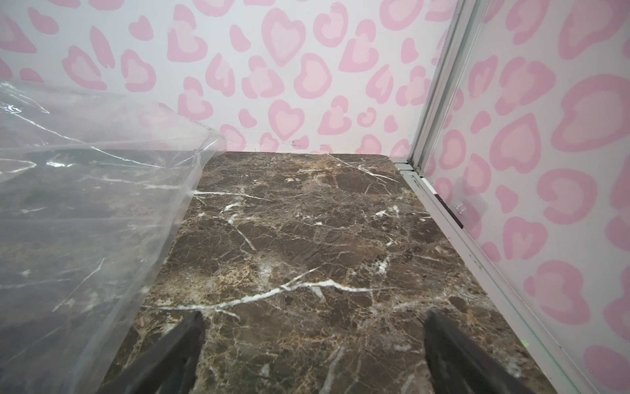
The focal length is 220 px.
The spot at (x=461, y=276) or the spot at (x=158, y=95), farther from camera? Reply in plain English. The spot at (x=158, y=95) sits farther back.
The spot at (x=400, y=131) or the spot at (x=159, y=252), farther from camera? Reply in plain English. The spot at (x=400, y=131) sits farther back.
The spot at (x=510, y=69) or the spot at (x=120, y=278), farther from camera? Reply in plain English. The spot at (x=510, y=69) sits farther back.
